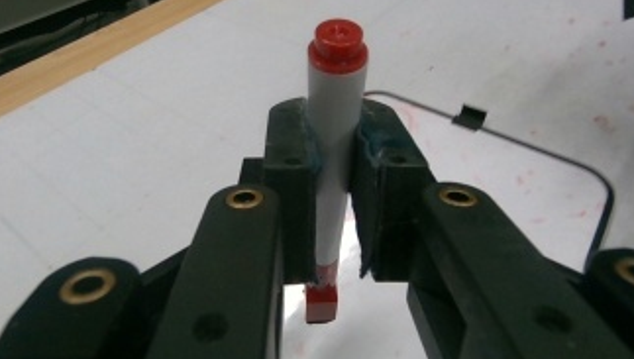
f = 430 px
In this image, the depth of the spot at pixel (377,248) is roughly 8.8 centimetres.
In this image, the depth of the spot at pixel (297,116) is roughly 10.1 centimetres.
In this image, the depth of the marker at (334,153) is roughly 9.8 centimetres.
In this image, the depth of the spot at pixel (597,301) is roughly 6.2 centimetres.
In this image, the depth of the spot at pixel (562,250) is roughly 20.5 centimetres.
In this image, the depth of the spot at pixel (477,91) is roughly 30.0 centimetres.
